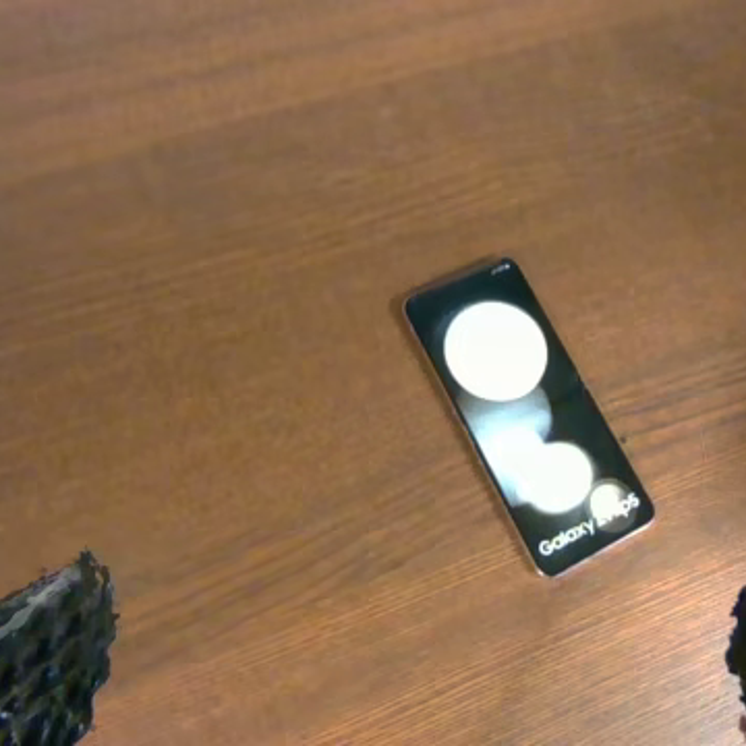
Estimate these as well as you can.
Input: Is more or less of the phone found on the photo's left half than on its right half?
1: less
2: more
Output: 1
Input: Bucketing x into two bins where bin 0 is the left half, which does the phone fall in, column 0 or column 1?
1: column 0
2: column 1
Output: 2
